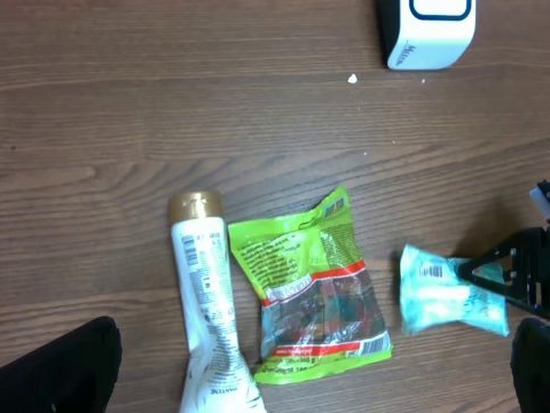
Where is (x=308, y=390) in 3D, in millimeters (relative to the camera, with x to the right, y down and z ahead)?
(33, 179, 357)

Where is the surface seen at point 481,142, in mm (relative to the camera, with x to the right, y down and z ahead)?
(249, -77, 426)

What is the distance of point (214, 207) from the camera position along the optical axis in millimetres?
348

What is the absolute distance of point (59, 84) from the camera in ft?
1.27

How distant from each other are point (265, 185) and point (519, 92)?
0.35m

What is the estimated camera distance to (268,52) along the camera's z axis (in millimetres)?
417

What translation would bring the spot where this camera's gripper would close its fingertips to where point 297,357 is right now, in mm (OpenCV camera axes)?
(12, 101, 238)

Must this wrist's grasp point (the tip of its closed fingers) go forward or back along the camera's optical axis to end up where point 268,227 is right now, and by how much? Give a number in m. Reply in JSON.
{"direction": "forward", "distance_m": 0.263}

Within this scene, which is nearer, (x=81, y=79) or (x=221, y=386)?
(x=221, y=386)

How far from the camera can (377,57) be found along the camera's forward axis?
43.1 centimetres

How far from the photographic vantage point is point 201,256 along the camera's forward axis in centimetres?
32.5

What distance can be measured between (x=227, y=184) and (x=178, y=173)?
4.9cm

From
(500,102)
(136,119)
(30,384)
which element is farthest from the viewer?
(500,102)

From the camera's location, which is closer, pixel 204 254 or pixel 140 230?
pixel 204 254

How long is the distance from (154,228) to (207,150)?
0.09m

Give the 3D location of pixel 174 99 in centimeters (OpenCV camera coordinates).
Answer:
(-10.3, -11.1, 39.7)

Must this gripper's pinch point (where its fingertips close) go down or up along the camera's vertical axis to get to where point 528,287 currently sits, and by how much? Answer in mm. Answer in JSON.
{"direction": "down", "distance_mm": 35}

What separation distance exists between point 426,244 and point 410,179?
0.246ft

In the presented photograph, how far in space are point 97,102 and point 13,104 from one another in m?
0.07

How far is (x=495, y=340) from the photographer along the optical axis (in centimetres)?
38.4

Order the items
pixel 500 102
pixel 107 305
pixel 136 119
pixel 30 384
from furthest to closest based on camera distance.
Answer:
pixel 500 102 → pixel 136 119 → pixel 107 305 → pixel 30 384

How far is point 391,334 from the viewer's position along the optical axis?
0.38 metres

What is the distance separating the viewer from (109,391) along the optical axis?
0.315 ft

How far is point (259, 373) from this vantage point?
0.34 meters

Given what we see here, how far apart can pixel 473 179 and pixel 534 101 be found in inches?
5.75

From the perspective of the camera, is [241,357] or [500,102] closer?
[241,357]

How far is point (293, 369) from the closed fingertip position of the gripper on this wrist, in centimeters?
26.3
